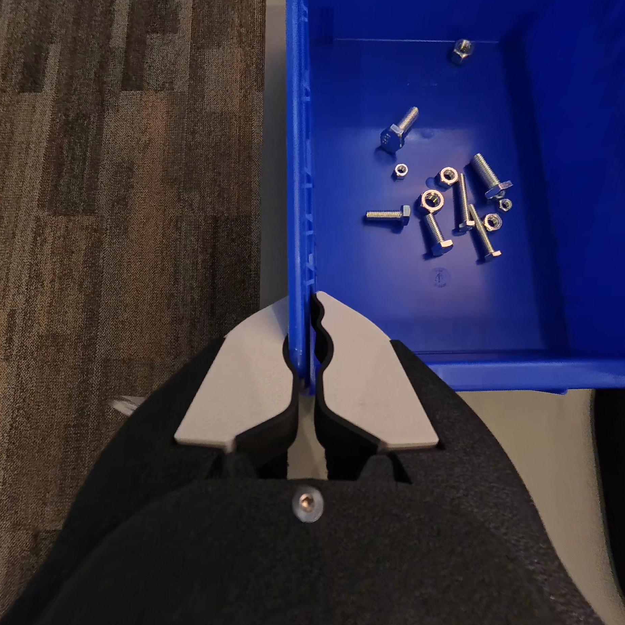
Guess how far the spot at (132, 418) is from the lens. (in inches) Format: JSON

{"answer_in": 2.7}

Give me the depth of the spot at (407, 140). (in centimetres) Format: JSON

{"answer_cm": 22.0}

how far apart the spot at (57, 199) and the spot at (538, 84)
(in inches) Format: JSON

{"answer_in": 52.5}

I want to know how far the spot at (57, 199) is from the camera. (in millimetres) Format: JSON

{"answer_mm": 963}

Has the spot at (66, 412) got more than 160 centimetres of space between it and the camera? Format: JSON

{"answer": false}

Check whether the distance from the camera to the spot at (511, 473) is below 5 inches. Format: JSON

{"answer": true}

